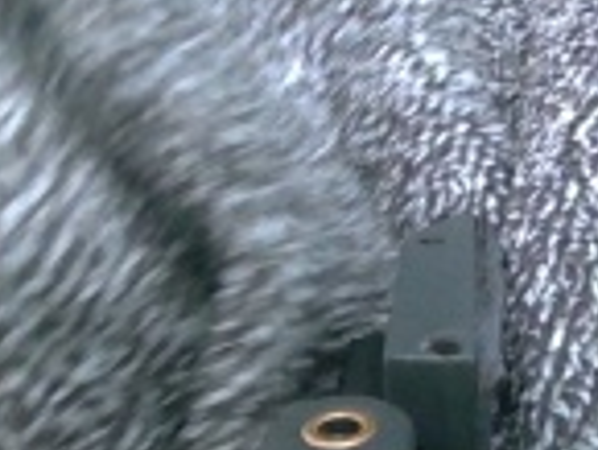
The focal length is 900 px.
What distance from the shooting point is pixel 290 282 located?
97 millimetres

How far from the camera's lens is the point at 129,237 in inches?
4.03

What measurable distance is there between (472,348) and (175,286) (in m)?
0.039

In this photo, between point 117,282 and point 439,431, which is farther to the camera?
point 117,282

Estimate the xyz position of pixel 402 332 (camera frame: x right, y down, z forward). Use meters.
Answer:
(0.009, 0.009, 0.078)

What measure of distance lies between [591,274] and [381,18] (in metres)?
0.043

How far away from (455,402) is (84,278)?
4.5 cm

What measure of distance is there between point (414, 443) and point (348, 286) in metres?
0.032

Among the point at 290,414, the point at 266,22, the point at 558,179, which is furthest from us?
the point at 266,22

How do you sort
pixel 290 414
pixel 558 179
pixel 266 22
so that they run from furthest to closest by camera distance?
pixel 266 22, pixel 558 179, pixel 290 414

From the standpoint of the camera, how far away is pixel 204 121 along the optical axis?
0.104m

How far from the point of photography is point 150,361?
100 millimetres

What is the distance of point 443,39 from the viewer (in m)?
0.111

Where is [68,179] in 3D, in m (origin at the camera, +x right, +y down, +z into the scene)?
(-0.024, -0.004, 0.104)

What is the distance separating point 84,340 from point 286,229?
24 millimetres

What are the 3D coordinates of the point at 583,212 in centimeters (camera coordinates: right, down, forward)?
(3.1, -0.2, 9.4)

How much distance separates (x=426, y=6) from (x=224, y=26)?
0.081 ft

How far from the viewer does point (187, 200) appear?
3.98 inches

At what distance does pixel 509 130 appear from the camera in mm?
106

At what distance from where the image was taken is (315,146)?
0.106m

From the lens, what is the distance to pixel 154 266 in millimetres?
102

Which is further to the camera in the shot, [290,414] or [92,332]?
[92,332]

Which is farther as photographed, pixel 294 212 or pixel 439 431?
pixel 294 212
